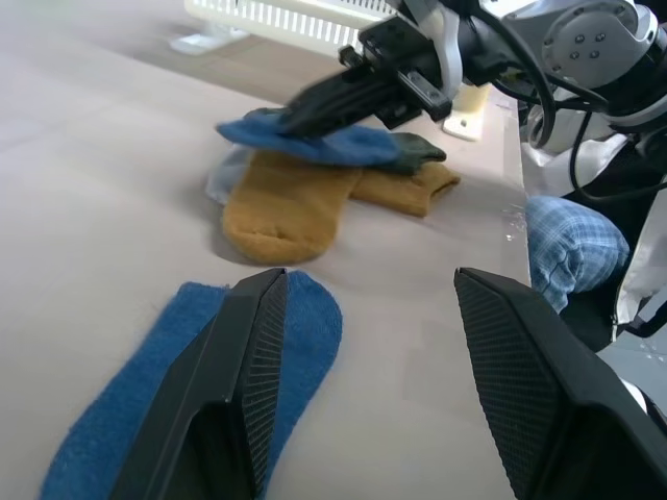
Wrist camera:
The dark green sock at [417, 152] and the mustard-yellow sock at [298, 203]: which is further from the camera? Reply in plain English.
Probably the dark green sock.
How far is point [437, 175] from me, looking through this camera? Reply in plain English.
35.0 centimetres from the camera.
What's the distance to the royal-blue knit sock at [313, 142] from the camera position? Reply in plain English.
28.7 centimetres from the camera.
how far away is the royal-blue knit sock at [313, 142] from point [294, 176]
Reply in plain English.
It comes to 2.7 centimetres.
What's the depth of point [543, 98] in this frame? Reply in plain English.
25.6 centimetres.
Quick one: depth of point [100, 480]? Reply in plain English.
13.9 centimetres.
